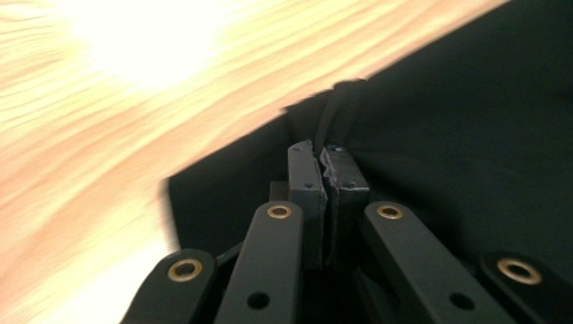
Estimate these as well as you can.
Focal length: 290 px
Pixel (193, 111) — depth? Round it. Looks like 5 in.
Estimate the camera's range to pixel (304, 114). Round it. I'd estimate 5 in.
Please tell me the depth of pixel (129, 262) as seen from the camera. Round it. Pixel (129, 262) sits about 4 in away.
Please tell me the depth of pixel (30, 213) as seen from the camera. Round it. About 4 in from the camera.
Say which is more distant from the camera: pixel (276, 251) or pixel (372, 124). Pixel (372, 124) is further away.
